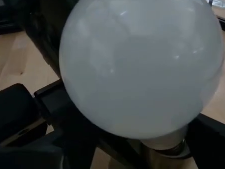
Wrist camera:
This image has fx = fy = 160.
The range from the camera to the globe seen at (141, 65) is 51 mm.
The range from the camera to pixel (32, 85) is 287 mm.
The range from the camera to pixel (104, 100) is 56 mm.
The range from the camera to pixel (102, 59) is 54 mm.
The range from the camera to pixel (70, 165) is 67 mm.
